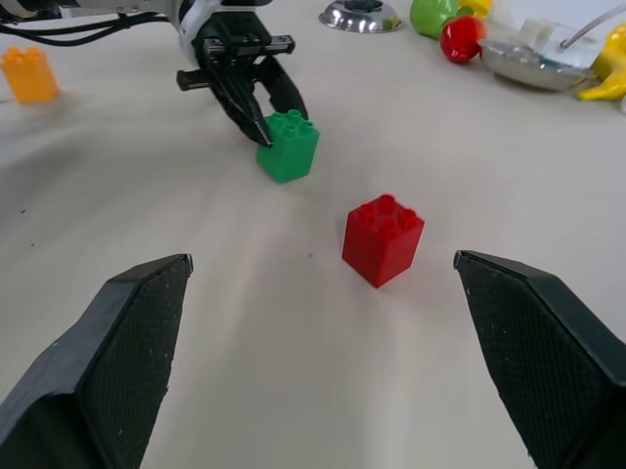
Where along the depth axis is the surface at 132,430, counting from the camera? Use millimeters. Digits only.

67

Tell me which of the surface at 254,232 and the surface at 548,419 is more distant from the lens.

surface at 254,232

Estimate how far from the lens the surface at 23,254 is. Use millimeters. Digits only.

235

